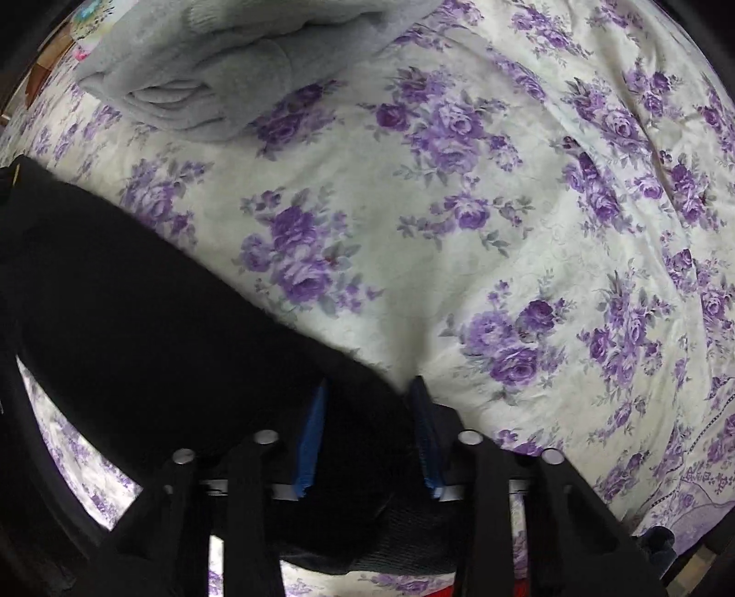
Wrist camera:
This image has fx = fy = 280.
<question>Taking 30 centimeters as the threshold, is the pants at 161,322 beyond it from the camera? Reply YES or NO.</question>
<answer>NO</answer>
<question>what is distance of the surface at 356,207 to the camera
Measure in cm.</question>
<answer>11.3 centimeters</answer>
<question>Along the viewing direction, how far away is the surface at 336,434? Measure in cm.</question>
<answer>10.6 centimeters</answer>
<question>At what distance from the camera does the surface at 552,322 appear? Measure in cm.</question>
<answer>11.2 centimeters</answer>
